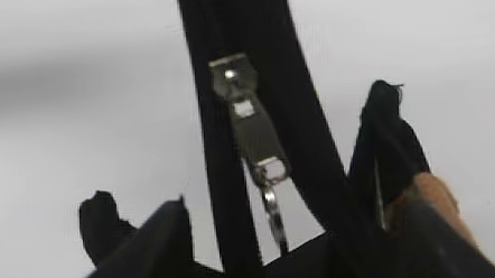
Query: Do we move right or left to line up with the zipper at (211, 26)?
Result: Confirmed: left.
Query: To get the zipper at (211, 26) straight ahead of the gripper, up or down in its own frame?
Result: It's up in the gripper's frame.
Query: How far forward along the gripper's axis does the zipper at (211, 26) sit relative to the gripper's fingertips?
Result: 22 millimetres.
